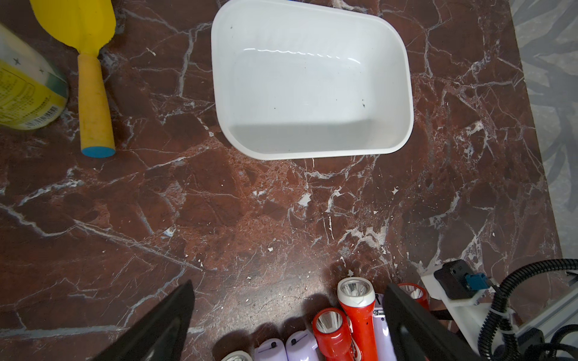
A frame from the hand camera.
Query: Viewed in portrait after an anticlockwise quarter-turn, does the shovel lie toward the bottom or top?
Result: bottom
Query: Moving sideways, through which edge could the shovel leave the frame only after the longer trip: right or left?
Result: right
